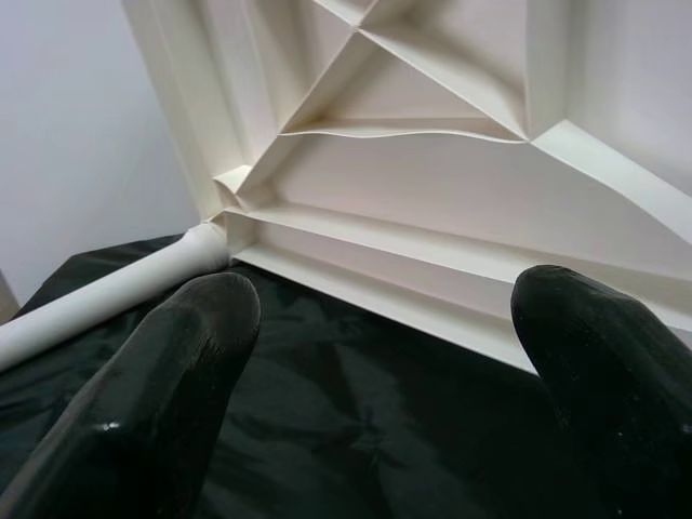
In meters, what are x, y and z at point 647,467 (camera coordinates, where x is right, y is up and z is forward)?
(0.041, -0.029, 0.061)

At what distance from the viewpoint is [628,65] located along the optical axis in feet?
0.581

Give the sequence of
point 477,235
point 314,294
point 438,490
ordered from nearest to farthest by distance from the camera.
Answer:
point 438,490, point 477,235, point 314,294

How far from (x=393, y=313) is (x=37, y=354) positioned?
310mm

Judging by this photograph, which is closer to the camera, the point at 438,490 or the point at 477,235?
the point at 438,490

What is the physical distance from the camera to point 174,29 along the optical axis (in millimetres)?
348

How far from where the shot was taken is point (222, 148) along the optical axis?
40.4cm

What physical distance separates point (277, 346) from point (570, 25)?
0.847 ft

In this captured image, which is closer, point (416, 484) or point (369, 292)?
point (416, 484)

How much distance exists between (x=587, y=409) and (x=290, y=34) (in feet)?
0.947

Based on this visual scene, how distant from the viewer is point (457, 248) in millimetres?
276

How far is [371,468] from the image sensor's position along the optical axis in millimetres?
213

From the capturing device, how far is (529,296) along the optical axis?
9.4 centimetres

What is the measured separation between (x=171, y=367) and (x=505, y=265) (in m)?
0.216

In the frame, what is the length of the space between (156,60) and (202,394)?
0.372 metres

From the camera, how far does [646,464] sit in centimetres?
6.1

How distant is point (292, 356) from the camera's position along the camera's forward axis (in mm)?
307

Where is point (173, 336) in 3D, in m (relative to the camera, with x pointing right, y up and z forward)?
(-0.027, -0.012, 0.066)

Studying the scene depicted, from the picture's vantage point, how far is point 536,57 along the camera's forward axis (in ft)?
0.580

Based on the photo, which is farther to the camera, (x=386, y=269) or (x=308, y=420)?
(x=386, y=269)

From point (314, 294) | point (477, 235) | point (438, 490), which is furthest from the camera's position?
point (314, 294)

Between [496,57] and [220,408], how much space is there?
0.206 m

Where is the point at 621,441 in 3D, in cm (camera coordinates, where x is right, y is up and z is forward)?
(4.1, -2.8, 6.6)
